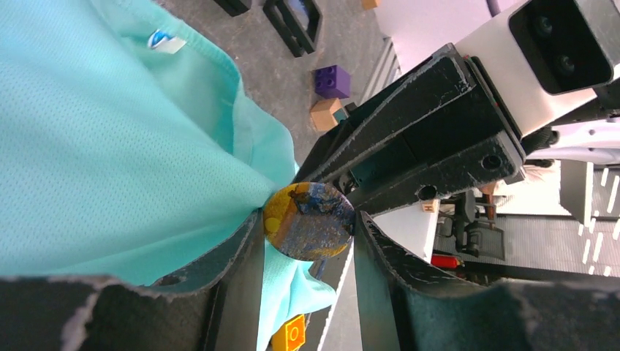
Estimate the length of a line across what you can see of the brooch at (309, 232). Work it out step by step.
Real size ≈ 3.4 cm
Edges: (309, 182), (309, 260)
Apparent size = 260 - 182 = 78 px
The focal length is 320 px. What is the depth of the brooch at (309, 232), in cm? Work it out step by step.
Distance = focal length * real size / apparent size = 320 * 3.4 / 78 = 13.9 cm
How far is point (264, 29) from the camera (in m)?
0.332
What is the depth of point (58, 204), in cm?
12.3
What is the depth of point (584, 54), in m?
0.123
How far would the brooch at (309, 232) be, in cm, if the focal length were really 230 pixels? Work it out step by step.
Distance = focal length * real size / apparent size = 230 * 3.4 / 78 = 10.0 cm
